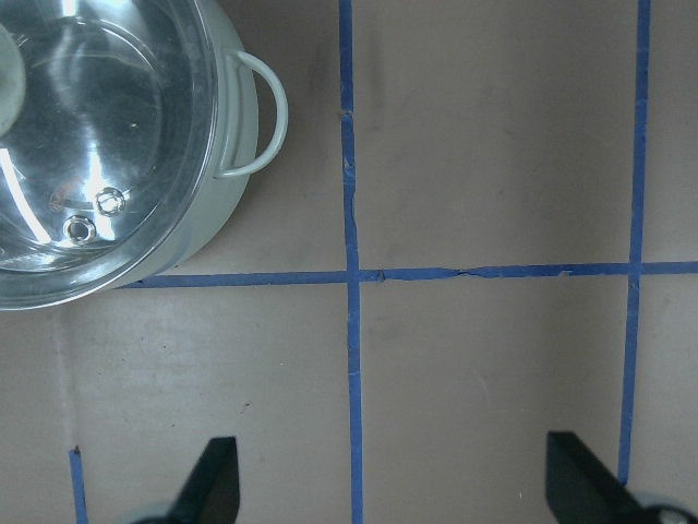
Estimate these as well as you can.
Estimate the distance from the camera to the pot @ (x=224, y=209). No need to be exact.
roughly 329 millimeters

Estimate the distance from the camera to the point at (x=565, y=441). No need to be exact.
roughly 136 millimeters

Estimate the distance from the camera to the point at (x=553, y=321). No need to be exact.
roughly 430 millimeters

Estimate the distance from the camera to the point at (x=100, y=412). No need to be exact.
roughly 438 millimeters

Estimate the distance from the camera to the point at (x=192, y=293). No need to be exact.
roughly 425 millimeters

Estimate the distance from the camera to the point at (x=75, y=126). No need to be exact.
roughly 363 millimeters

